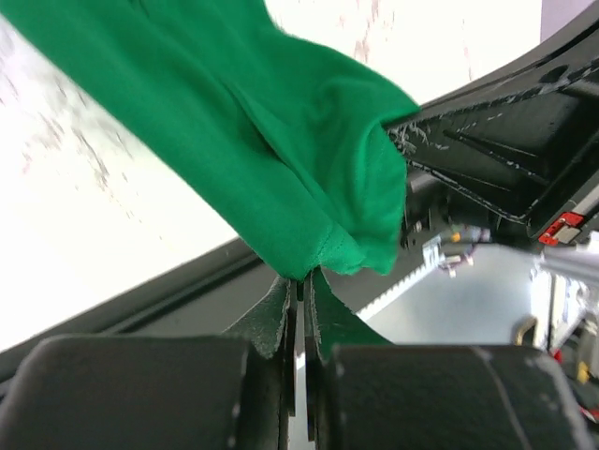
more distant: point <369, 128> or point <430, 313>	point <430, 313>
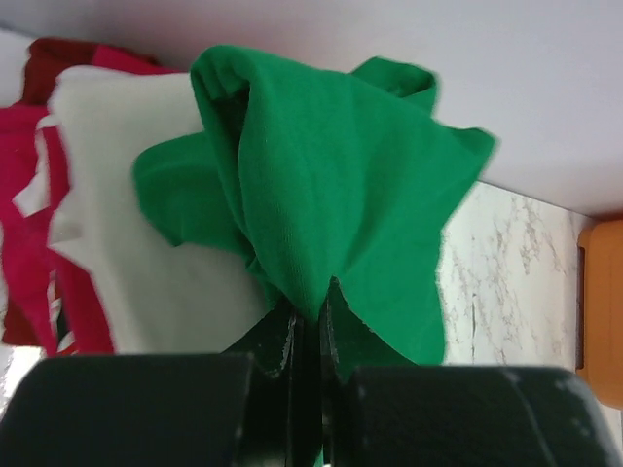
more distant: point <369, 411> or point <397, 252>	point <397, 252>
